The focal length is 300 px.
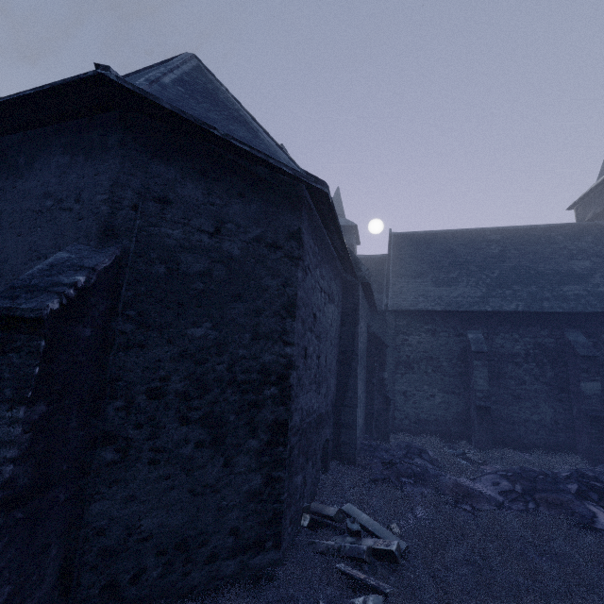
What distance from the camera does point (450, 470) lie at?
1045 centimetres

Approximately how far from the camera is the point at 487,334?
15.7 meters

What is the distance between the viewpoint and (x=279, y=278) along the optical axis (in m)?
5.73

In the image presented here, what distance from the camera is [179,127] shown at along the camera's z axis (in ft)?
15.8

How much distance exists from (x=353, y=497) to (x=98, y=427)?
6.56 m

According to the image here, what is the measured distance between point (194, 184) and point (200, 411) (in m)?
3.69

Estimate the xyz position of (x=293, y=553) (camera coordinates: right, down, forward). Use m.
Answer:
(-0.17, 4.75, 5.70)

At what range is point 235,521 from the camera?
470 centimetres

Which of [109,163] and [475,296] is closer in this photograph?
[109,163]

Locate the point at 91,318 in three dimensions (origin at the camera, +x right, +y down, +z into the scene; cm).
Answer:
(-264, 21, 378)

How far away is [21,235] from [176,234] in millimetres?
2402

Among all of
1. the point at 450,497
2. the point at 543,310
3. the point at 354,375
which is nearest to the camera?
the point at 450,497

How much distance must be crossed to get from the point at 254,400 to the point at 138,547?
93.2 inches

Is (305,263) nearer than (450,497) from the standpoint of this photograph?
Yes

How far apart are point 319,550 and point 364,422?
363 inches

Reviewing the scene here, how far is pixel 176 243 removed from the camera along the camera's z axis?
4.78 metres

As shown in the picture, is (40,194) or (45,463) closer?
(45,463)

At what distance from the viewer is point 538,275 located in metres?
16.8

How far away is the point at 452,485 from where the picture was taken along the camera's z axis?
891 cm

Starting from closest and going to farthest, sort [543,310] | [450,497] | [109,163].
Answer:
[109,163]
[450,497]
[543,310]

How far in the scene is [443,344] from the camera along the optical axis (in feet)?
53.2

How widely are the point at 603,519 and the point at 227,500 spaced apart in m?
9.65

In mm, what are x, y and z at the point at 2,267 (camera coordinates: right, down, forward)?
(-4651, -535, 4688)
